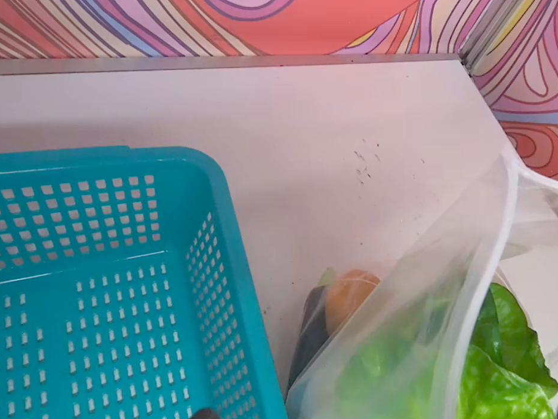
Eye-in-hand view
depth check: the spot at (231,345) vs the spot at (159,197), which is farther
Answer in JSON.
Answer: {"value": "spot at (159,197)"}
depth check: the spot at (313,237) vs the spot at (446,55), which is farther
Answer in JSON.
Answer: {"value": "spot at (446,55)"}
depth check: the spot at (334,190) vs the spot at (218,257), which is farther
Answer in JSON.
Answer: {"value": "spot at (334,190)"}
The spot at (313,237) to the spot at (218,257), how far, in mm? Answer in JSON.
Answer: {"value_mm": 151}
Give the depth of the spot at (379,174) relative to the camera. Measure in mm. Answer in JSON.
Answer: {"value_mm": 523}
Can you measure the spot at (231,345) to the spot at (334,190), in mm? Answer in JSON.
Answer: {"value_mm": 235}
